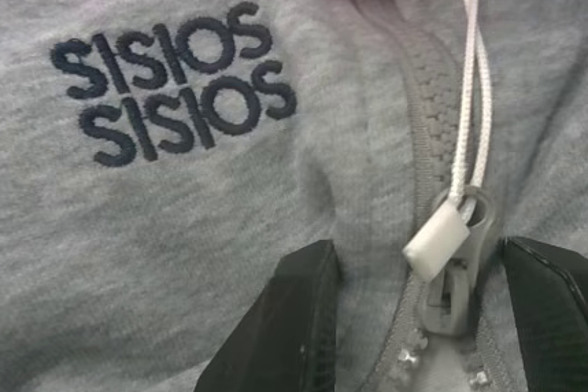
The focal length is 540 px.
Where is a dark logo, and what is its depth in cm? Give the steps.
Location: (166, 122)
Opposite edges: (162, 25), (189, 151)
Size in the image = sqrt((189 - 162)^2 + (151 - 25)^2) = 129 px
True size: about 2.6 cm
Distance from the camera = focal length * true size / size in the image = 540 * 2.6 / 129 = 10.9 cm
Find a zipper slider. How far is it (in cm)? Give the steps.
Location: (443, 310)
Opposite edges: (458, 211), (458, 336)
Size in the image = 336 - 211 = 125 px
True size: about 2.4 cm
Distance from the camera = focal length * true size / size in the image = 540 * 2.4 / 125 = 10.4 cm
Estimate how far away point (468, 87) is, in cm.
10.9
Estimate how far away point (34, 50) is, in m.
0.102
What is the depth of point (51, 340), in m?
0.093
